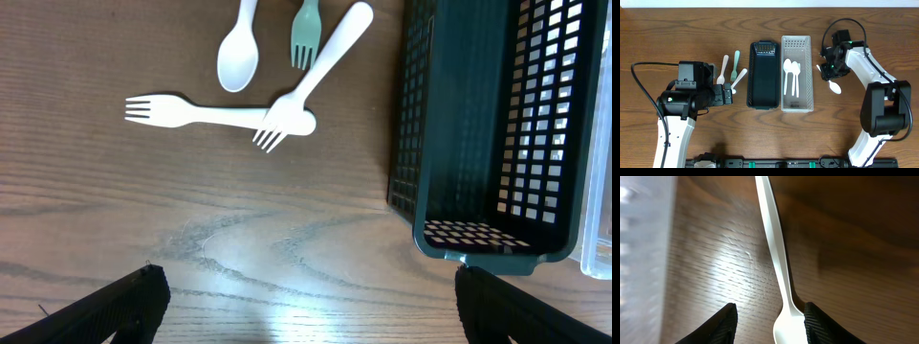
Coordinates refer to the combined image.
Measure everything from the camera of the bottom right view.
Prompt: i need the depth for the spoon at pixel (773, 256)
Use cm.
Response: 11.8

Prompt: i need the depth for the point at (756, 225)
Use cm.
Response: 11.0

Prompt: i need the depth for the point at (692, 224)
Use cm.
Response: 11.3

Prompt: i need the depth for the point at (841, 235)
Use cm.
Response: 10.8

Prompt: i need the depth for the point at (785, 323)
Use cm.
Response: 13.9

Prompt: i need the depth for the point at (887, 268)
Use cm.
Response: 11.5

